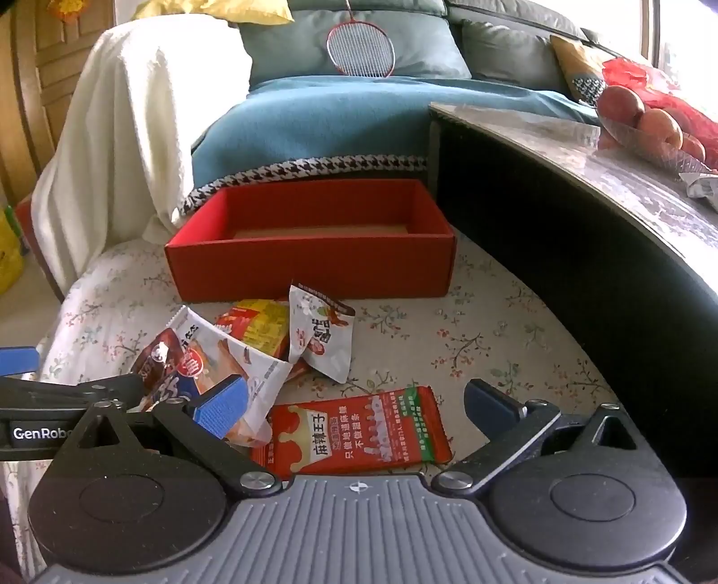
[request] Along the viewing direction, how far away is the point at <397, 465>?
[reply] ~19.9 cm.
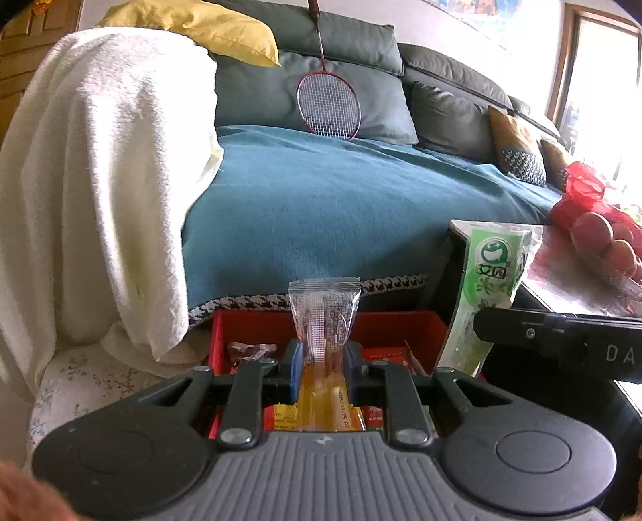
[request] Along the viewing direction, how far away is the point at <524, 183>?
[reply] ~100.8 cm.
